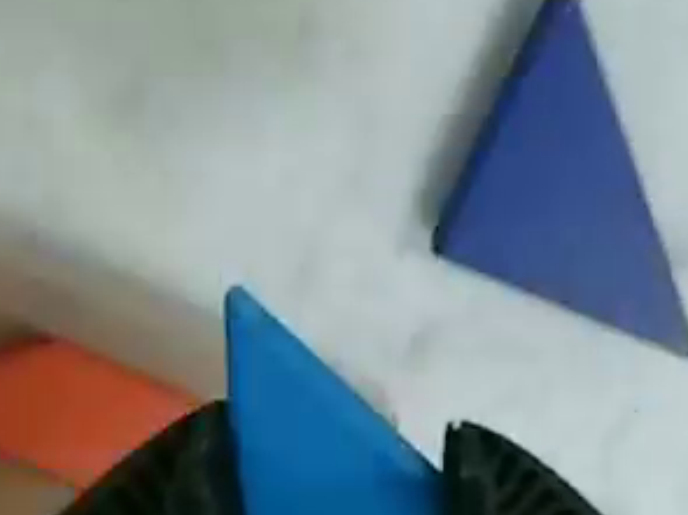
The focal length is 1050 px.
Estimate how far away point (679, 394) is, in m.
0.182
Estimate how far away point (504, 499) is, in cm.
11.2
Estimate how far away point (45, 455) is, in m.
0.178
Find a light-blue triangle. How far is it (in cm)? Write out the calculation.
Location: (339, 492)
Endpoints: (242, 496), (438, 487)
Size in pixels = √((438 − 242)² + (496 − 487)²) = 196 px
Real size ≈ 2.4 cm
Distance = focal length × real size ÷ size in pixels = 1050 × 2.4 ÷ 196 = 12.9 cm
